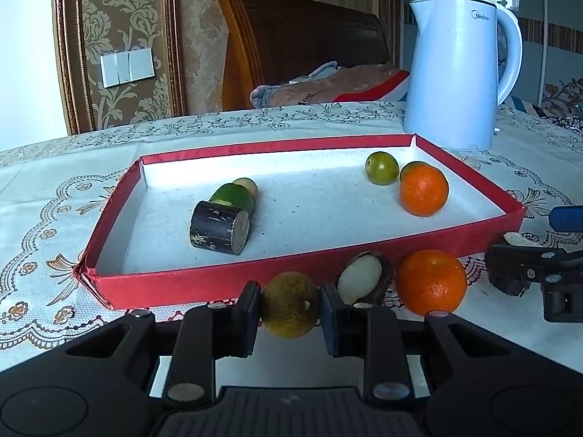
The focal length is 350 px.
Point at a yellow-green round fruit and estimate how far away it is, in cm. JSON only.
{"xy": [287, 299], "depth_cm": 13.5}
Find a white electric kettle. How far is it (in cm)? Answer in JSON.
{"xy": [456, 72], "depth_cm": 42.6}
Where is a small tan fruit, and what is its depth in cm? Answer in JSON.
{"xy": [245, 185], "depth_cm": 29.4}
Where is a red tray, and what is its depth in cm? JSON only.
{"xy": [218, 279], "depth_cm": 19.4}
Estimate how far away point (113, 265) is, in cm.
22.0
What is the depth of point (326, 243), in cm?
26.0
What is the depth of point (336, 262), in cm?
20.5
